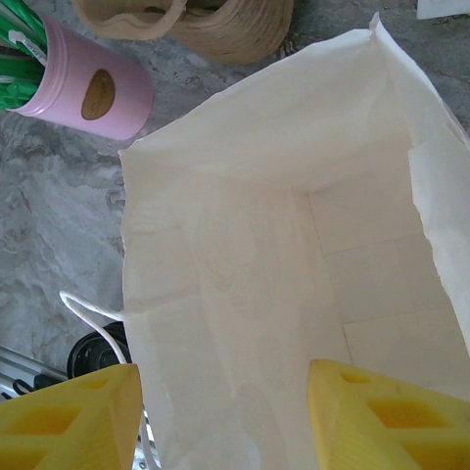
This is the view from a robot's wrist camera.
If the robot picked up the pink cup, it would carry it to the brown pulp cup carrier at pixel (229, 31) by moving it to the right in the frame.
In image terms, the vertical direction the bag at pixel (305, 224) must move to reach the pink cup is up.
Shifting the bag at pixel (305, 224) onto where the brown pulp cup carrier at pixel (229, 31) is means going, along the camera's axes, 0.075 meters to the left, 0.158 meters up and 0.059 meters back.
